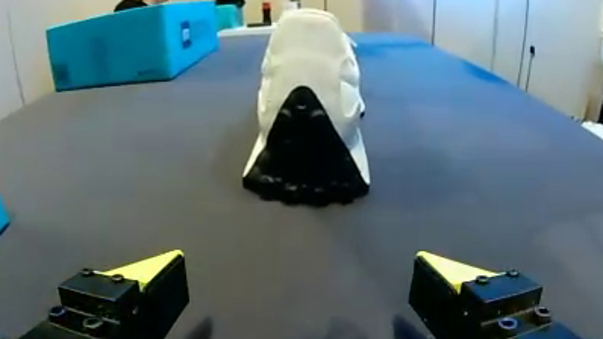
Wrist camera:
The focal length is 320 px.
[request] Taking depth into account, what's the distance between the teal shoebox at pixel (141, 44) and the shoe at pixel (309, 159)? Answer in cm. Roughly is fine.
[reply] 47 centimeters
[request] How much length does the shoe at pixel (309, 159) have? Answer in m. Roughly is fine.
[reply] 0.13 meters
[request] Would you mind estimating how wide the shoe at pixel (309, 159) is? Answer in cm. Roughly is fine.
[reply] 7 centimeters
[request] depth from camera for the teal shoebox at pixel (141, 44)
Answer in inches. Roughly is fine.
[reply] 20 inches
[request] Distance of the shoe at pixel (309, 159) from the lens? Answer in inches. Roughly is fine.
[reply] 8 inches
